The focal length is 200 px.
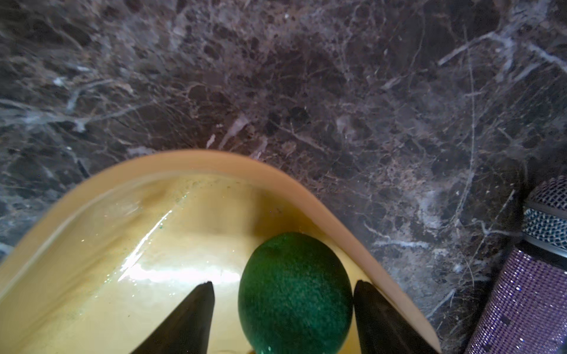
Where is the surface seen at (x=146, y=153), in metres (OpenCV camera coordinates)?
(-0.072, -0.014, 0.107)

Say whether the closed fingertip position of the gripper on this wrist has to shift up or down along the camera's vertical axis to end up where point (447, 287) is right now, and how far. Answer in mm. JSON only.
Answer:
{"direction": "down", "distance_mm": 32}

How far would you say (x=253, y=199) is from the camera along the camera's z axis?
12.1 centimetres

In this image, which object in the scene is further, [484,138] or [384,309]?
[484,138]

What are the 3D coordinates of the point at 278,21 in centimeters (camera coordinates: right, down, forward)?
(-0.1, -8.0, 10.5)

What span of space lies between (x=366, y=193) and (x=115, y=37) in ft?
0.53

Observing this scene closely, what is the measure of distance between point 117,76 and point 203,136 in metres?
0.05

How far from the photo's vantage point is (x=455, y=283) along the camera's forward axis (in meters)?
0.17

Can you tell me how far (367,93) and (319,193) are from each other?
64mm

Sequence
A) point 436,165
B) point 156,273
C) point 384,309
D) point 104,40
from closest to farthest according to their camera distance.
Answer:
point 384,309 < point 104,40 < point 156,273 < point 436,165

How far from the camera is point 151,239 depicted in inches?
4.53

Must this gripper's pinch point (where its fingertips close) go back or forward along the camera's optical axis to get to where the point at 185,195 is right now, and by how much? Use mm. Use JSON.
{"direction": "forward", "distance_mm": 18}

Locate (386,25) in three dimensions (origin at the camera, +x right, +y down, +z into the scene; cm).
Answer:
(6.1, -8.5, 11.5)

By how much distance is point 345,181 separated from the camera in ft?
0.43

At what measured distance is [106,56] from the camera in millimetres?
96

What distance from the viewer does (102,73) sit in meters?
0.10

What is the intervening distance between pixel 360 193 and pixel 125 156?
14.2 centimetres

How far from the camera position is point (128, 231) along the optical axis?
11.2 cm

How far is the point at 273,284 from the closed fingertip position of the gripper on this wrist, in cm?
1.6

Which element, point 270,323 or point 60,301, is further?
point 60,301

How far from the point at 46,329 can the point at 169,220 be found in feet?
0.31

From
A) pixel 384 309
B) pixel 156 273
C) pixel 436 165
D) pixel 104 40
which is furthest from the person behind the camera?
pixel 436 165

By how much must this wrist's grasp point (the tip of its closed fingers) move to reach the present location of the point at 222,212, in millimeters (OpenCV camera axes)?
(-36, -34, 24)

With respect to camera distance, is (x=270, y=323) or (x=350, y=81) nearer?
(x=270, y=323)

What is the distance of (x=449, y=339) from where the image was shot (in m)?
0.18

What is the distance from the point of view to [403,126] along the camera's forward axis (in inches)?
5.12
